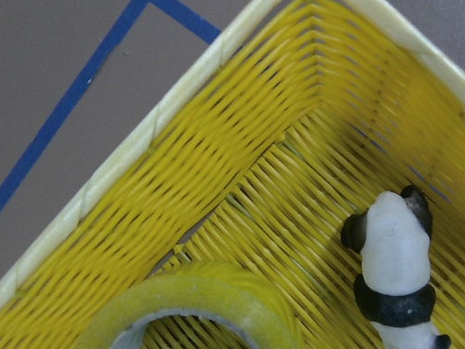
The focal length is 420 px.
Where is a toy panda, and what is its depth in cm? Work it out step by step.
Pixel: (390, 235)
Endpoints: (353, 291), (429, 273)
Size in pixels = sqrt((429 - 353)**2 + (291 - 273)**2) = 78 px
True size ~ 3.4 cm
Depth = focal length * true size / size in pixels = 420 * 3.4 / 78 = 18.3 cm
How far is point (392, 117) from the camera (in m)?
0.199
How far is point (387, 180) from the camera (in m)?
0.221
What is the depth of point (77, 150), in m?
0.251
